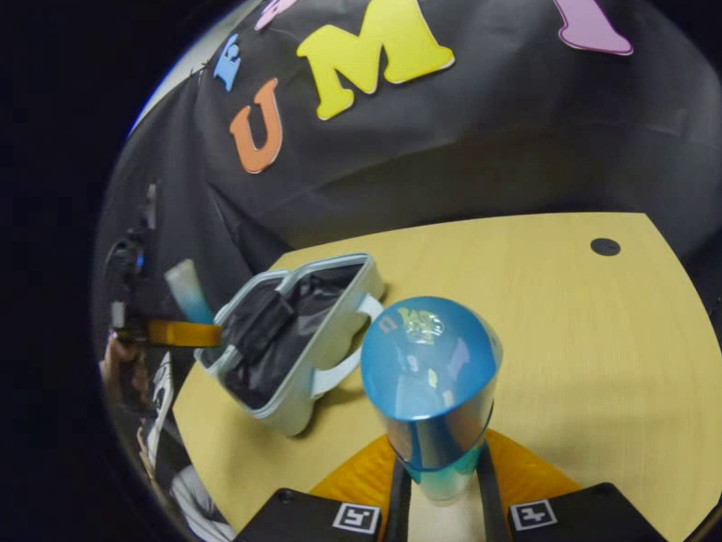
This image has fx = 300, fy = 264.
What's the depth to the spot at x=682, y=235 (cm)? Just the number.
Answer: 40.9
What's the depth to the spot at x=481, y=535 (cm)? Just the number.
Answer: 14.4
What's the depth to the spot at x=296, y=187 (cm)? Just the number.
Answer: 78.1
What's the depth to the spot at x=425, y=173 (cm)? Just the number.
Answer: 65.3
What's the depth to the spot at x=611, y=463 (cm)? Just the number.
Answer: 13.6
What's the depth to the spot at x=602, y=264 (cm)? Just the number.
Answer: 34.5
